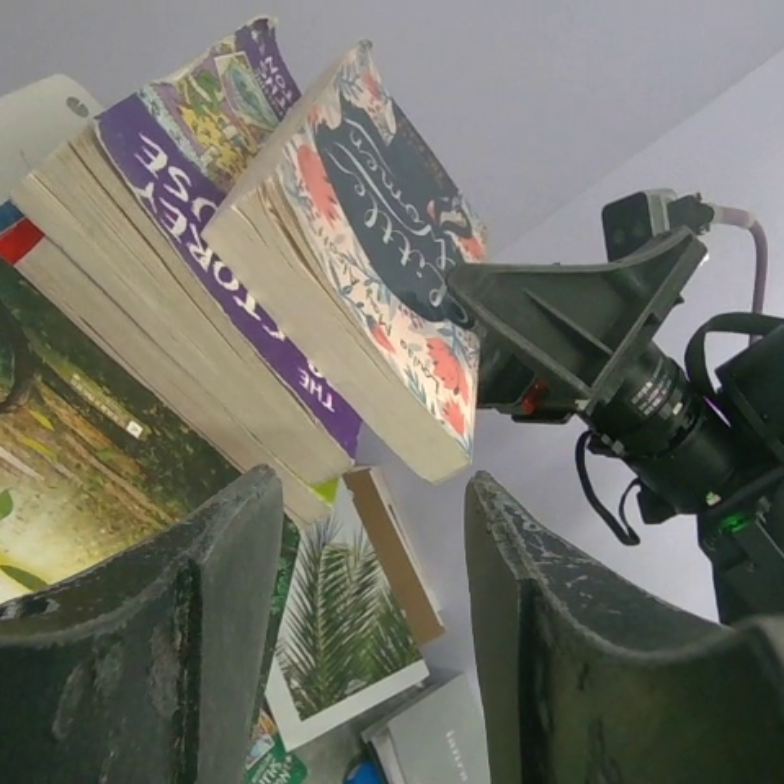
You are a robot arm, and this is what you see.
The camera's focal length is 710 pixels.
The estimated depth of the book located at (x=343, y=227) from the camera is 25 cm.
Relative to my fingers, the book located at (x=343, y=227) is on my left.
